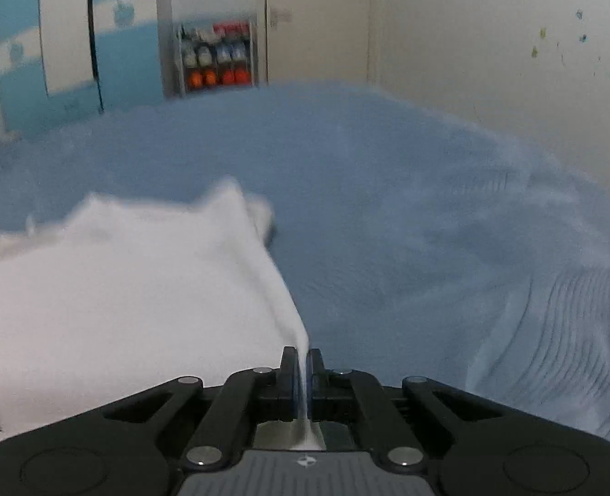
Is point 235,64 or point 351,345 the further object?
point 235,64

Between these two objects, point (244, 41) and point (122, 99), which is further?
point (244, 41)

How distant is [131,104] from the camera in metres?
1.66

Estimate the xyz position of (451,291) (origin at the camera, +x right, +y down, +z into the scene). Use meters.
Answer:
(0.097, 0.028, 0.213)

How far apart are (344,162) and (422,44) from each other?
5.693 feet

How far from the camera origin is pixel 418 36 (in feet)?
5.41

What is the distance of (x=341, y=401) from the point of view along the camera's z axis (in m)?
0.09

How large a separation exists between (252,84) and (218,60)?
28.9 cm

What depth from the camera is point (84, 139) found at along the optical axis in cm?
72.5

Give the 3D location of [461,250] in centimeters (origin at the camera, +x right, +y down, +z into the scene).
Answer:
(12.2, 0.0, 24.7)

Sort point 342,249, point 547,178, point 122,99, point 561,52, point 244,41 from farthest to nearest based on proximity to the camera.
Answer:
1. point 244,41
2. point 122,99
3. point 561,52
4. point 547,178
5. point 342,249

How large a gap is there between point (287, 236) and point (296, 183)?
0.11m

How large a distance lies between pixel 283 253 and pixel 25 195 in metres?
0.54

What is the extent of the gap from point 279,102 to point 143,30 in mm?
1355

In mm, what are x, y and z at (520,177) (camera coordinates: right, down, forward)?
(267, -94, 362)

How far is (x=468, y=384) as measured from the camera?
0.525ft

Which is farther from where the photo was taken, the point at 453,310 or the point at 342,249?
the point at 342,249

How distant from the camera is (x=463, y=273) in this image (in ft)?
0.74

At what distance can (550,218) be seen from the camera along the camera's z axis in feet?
0.92

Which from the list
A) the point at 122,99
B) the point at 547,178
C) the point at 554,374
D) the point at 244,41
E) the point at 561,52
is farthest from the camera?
the point at 244,41

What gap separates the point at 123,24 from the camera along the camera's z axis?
138.4 centimetres

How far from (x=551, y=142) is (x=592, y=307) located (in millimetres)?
1138

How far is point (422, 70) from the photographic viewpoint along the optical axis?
1.70 metres
